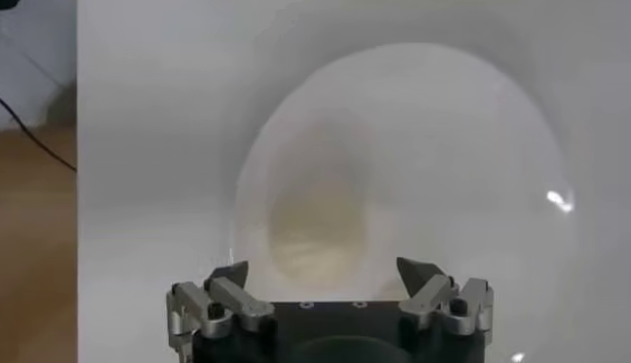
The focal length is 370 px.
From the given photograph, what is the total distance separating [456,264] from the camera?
338mm

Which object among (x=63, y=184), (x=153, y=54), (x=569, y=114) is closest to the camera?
(x=153, y=54)

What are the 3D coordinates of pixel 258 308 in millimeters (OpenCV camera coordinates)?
(-24, 52, 151)

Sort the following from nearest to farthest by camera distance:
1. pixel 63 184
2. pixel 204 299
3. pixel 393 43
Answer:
pixel 204 299 → pixel 393 43 → pixel 63 184

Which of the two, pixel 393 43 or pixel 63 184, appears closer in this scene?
pixel 393 43

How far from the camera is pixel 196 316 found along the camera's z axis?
150 millimetres

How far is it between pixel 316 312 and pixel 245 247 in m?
0.148

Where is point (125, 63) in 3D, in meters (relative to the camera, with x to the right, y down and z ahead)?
(-0.145, -0.090, 0.276)

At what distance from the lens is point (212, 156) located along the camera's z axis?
0.291 metres

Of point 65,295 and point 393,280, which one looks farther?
point 65,295

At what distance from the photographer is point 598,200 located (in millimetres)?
371

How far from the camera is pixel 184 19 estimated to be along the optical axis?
11.20 inches

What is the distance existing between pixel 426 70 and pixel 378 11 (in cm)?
6.6

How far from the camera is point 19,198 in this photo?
0.894 metres

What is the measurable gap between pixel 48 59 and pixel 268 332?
2.647ft

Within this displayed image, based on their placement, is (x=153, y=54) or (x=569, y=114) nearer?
(x=153, y=54)

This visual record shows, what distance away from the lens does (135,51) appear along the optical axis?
0.910 ft

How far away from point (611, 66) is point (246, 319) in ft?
1.402

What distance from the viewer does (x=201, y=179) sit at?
11.42 inches

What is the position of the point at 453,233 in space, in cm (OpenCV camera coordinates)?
(12.6, 4.8, 33.7)

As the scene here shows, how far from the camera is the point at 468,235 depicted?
34.0 cm

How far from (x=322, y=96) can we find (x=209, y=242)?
0.490 feet

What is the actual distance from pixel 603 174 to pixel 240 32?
1.230ft
